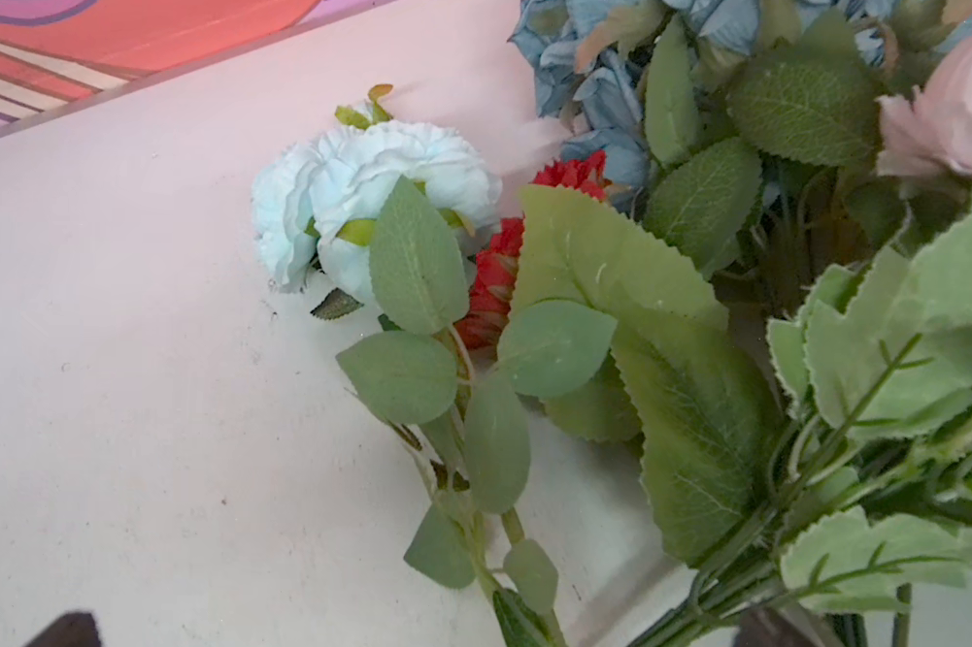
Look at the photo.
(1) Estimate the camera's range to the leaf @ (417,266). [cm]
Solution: Roughly 23.0 cm.
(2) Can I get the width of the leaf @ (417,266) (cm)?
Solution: About 3.3 cm across.
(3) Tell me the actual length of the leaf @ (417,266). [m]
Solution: around 0.051 m
